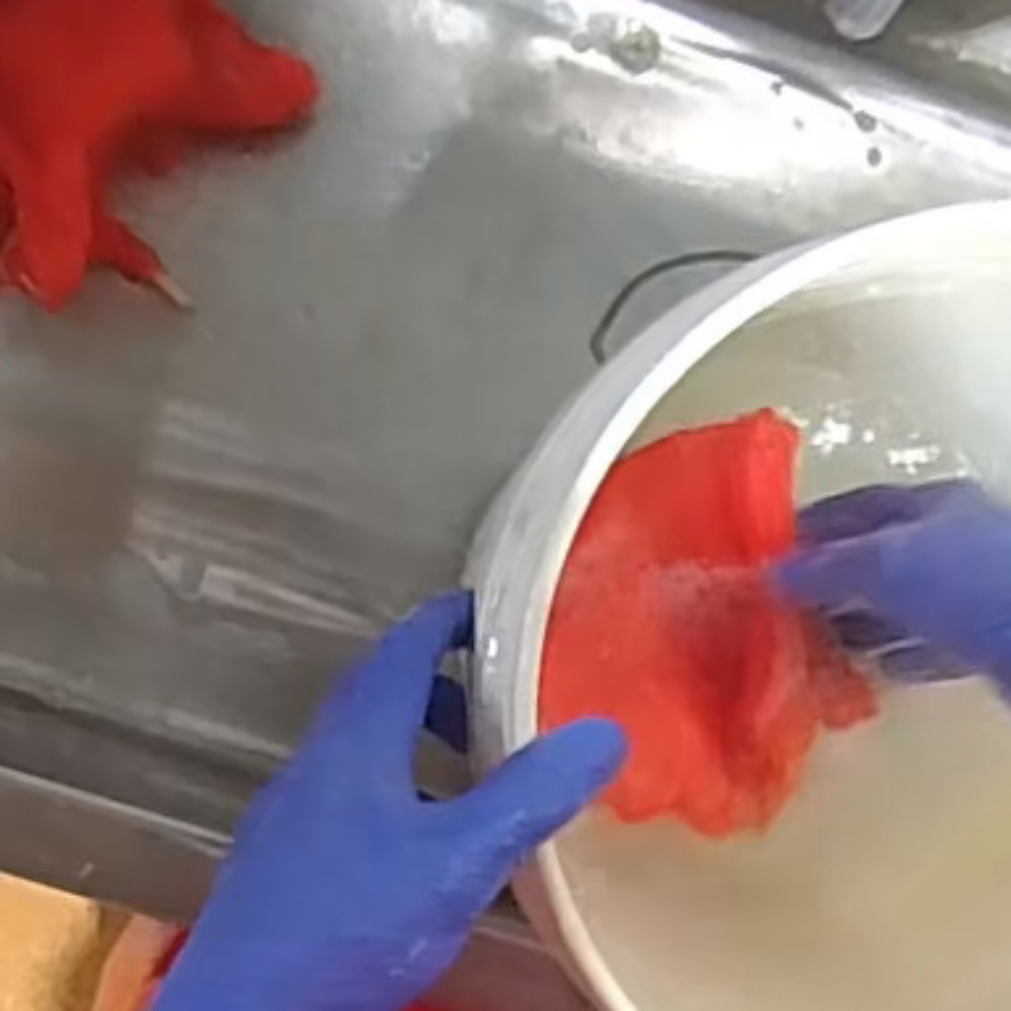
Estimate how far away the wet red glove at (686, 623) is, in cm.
64.3
